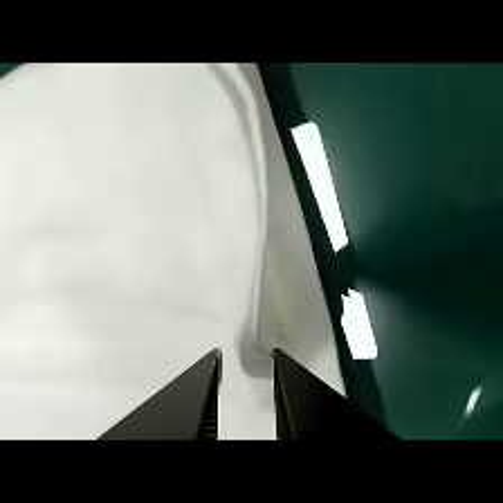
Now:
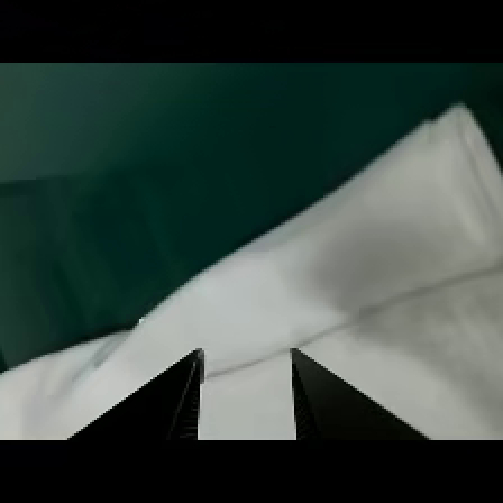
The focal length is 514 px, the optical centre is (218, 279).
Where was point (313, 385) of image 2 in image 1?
on the gripper
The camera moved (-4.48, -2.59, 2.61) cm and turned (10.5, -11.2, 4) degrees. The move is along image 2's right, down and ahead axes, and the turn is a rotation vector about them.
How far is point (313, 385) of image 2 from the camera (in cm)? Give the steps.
In image 1: it moves with the camera, so can't triangulate
Estimated depth ≈ 13.4 cm
